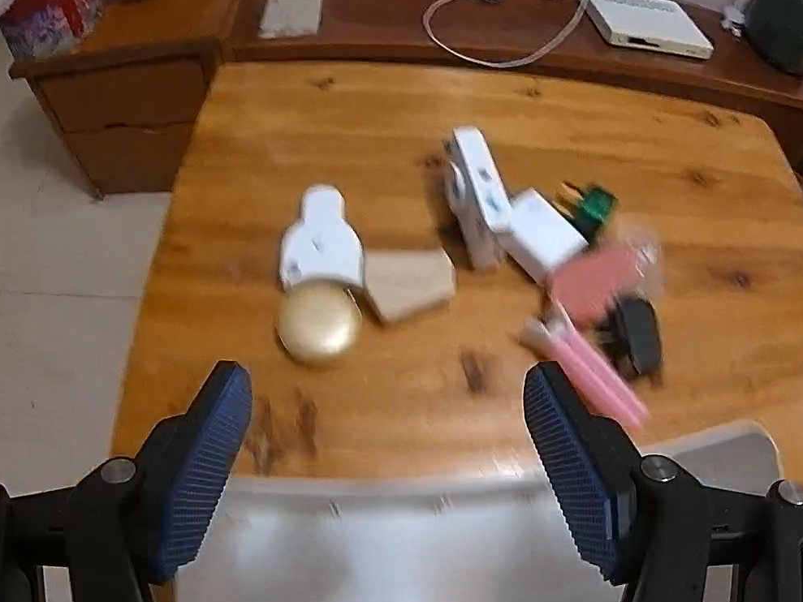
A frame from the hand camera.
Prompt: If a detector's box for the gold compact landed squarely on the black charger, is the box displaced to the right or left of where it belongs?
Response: Right

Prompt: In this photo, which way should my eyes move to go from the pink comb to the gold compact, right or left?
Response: Left

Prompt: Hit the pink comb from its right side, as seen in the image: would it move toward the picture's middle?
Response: Yes

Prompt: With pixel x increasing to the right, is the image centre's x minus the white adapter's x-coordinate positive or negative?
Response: Negative

